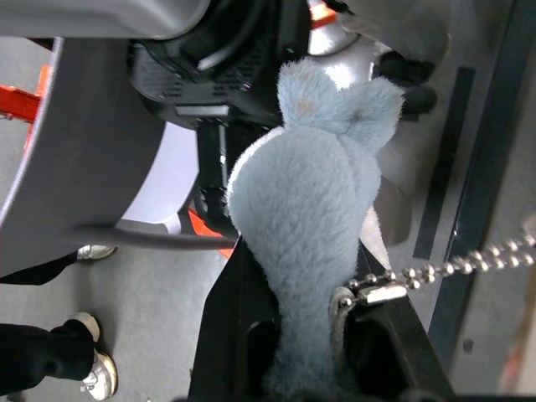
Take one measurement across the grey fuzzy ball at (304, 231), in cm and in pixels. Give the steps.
Real span ≈ 2.8 cm
Edge pixels: (231, 217), (358, 243)
Span in pixels = √((358 − 231)² + (243 − 217)²) = 130 px
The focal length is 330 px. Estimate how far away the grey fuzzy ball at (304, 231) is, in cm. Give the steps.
Distance from the camera = focal length × real span / span in pixels = 330 × 2.8 / 130 = 7.1 cm
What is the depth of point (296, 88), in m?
0.085
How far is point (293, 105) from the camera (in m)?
0.086
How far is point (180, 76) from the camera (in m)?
0.175
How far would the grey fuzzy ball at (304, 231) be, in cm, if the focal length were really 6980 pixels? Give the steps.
Distance from the camera = focal length × real span / span in pixels = 6980 × 2.8 / 130 = 150.3 cm
